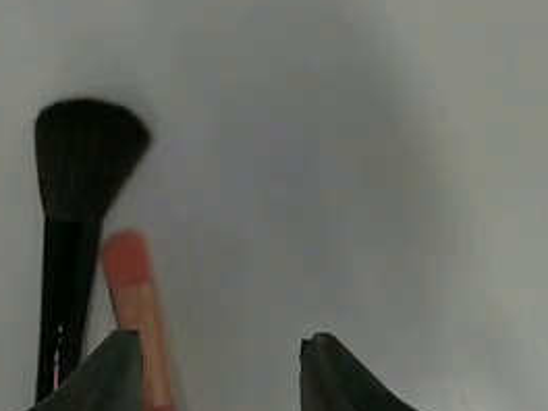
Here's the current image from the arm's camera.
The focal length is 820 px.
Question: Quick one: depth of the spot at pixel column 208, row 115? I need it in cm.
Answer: ~26.2 cm

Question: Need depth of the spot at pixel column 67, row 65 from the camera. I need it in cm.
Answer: ~26.8 cm

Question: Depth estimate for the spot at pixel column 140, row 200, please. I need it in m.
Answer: ~0.262 m

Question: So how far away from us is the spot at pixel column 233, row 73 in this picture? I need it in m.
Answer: ~0.262 m

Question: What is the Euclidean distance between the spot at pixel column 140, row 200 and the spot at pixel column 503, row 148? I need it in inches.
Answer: ~4.5 in

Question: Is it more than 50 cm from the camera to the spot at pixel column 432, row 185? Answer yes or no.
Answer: No

